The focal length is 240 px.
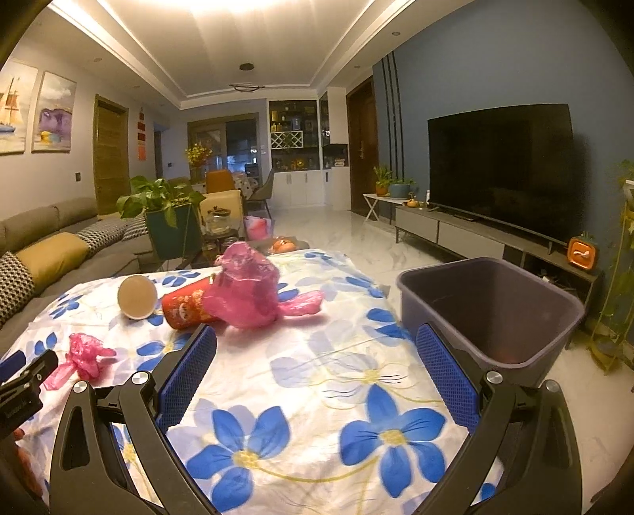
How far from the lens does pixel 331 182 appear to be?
4.471 meters

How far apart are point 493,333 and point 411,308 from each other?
0.238 meters

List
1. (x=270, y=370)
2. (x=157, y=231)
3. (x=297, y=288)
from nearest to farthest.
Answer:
(x=270, y=370) < (x=297, y=288) < (x=157, y=231)

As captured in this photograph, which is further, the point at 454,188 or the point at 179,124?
the point at 179,124

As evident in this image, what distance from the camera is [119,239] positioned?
1.637 m

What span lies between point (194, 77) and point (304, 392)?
14.687ft

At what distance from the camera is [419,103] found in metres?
2.080

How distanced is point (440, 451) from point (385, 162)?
337.9cm

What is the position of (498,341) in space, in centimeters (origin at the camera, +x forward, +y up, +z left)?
(34.2, -15.2, -33.6)

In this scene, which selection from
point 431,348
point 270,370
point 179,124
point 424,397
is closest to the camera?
point 431,348

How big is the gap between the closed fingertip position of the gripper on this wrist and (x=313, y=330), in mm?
137

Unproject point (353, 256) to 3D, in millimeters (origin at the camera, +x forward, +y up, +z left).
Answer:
(2142, 27, -329)

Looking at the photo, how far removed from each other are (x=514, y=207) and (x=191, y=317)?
1.784 meters

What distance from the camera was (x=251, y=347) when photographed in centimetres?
24.8

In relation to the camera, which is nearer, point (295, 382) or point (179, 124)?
point (295, 382)

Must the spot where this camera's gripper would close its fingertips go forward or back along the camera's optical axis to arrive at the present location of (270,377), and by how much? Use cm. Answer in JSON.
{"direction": "forward", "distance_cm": 7.7}

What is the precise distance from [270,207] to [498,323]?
4.771m

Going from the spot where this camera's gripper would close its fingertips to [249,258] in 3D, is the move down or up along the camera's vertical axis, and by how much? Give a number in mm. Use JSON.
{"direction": "up", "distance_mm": 38}

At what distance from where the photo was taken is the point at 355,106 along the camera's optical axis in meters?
3.692

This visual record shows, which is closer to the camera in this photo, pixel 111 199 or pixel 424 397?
pixel 424 397

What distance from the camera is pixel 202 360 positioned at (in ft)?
0.282

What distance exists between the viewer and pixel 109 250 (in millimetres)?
1380

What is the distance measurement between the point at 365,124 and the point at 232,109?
2.718 metres

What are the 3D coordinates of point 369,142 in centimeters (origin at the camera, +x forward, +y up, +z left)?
(351.1, 183.8, -84.9)

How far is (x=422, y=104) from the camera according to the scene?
202.9 centimetres

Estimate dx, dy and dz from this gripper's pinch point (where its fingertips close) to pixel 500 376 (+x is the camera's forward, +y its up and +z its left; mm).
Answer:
(-73, -2, -59)

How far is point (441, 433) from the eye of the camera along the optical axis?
0.479ft
